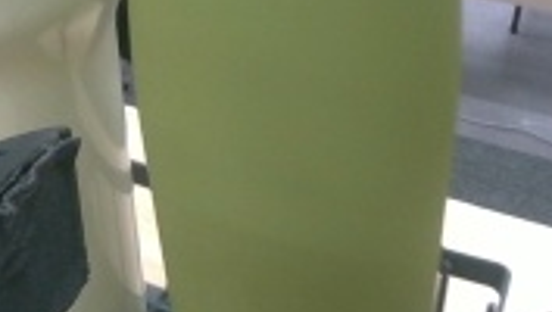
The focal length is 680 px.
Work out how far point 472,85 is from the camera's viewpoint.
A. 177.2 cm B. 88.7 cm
A

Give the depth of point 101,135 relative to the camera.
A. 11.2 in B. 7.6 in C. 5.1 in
B

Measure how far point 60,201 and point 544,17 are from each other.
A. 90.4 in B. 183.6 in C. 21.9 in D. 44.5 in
A

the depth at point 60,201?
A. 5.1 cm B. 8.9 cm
B

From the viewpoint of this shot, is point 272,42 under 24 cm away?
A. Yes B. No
A

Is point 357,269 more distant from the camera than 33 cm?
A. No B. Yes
A

